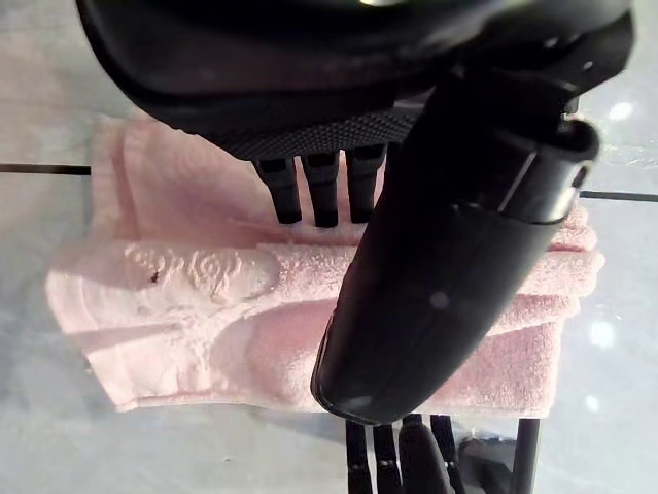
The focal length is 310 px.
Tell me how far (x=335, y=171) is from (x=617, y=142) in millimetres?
271

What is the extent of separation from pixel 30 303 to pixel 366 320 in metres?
0.318

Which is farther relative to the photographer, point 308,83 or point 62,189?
point 62,189

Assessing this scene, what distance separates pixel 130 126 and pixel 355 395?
0.237 m

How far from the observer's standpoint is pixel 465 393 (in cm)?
17.5

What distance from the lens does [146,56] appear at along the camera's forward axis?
0.176ft

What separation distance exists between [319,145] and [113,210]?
0.202 metres

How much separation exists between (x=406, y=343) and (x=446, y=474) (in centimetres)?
13.4

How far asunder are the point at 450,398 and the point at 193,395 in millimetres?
157

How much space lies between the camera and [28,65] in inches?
10.52

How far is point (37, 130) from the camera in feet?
0.870

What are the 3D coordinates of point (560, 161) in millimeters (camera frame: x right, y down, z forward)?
(32, -12, 43)

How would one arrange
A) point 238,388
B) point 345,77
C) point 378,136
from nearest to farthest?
1. point 345,77
2. point 378,136
3. point 238,388

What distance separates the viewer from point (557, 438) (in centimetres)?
24.0

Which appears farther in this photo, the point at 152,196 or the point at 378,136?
the point at 152,196

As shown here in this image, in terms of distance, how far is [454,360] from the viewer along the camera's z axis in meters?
0.062

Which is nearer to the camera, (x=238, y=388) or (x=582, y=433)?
(x=238, y=388)

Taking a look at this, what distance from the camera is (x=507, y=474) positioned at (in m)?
0.201

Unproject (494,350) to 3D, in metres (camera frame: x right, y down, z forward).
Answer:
(0.097, 0.061, 0.177)

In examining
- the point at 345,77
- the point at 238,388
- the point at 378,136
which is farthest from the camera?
the point at 238,388

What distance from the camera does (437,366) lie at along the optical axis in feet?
0.204

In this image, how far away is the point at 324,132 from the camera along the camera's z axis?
0.248 ft

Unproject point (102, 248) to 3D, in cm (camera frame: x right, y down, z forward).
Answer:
(-12.0, 0.1, 17.2)
